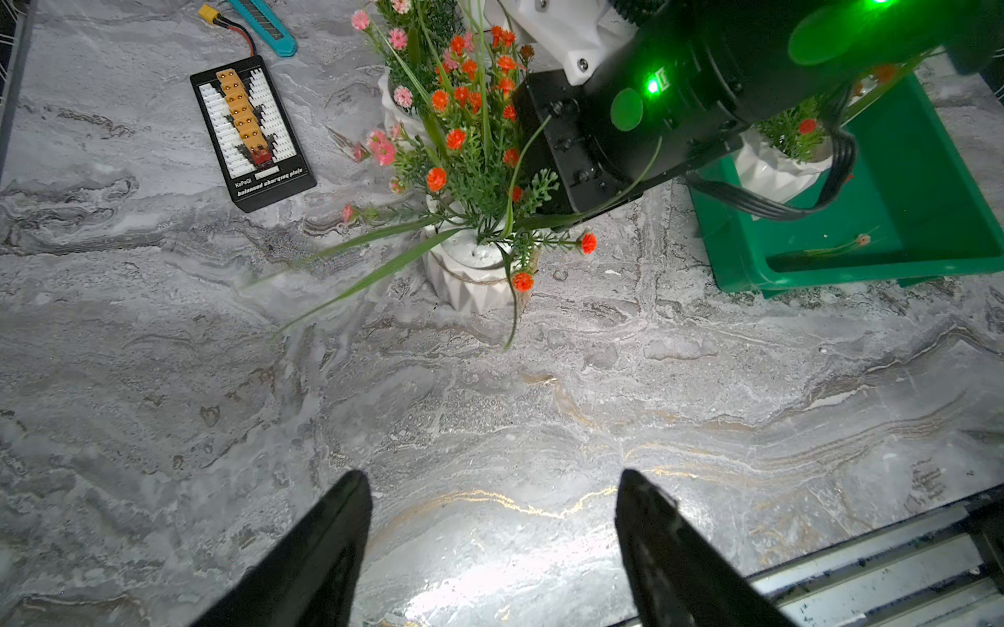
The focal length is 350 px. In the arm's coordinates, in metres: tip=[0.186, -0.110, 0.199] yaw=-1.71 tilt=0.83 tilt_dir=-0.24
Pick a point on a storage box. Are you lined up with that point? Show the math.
Storage box: at (814, 275)
Going straight down, the gripper lands at: (467, 456)
Gap right in the picture ≈ 0.267 m
Gap up in the picture ≈ 0.125 m
Picture right, in the arm's axes = (cos(yaw), sin(yaw)) = (cos(-1.71), sin(-1.71)) = (-0.139, -0.990)
Picture up, in the arm's axes = (-sin(yaw), cos(yaw)) = (0.990, -0.139)
Move = gap right · picture right + gap up · picture up = 0.267 · (-0.139, -0.990) + 0.125 · (0.990, -0.139) = (0.087, -0.282) m
Goal = tip + move = (0.186, -0.110) + (0.087, -0.282) = (0.273, -0.392) m
Length of the move = √(0.087² + (-0.282)²) = 0.295 m
Lined up (within 0.02 m)? 0.295 ≥ 0.02, so no
